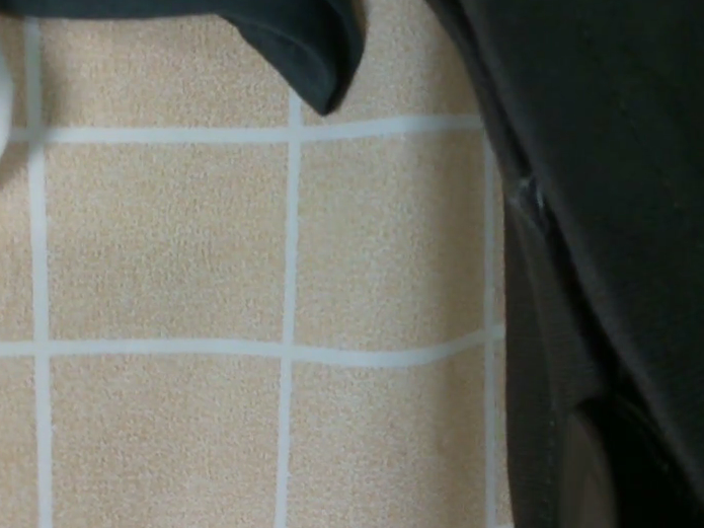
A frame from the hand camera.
1. Please report the distance between the lens and pixel [256, 39]. A rough figure will do.
Pixel [256, 39] lies at roughly 149 mm from the camera.
2. Let me check the distance from pixel [26, 410] to pixel [256, 39]. A rough figure will do.
distance from pixel [26, 410] to pixel [256, 39] is roughly 75 mm
3. the depth at pixel [94, 495]? A rough figure will do.
Pixel [94, 495] sits 160 mm from the camera.
4. What's the distance to pixel [190, 508] from the camera position? A rough figure will do.
The distance between the lens and pixel [190, 508] is 162 mm.
5. Judge whether pixel [339, 435] lies more than 220 mm away from the camera.
nope
6. Checking: how far is pixel [26, 410] from my camera right now? A rough figure will do.
The depth at pixel [26, 410] is 158 mm.
7. What's the z-distance of pixel [220, 518] from the camera? A rough figure will do.
Relative to the camera, pixel [220, 518] sits at a depth of 163 mm.
8. If I'm looking through this camera, how far away is pixel [353, 421]? A rough figure will do.
The range from the camera to pixel [353, 421] is 163 mm.
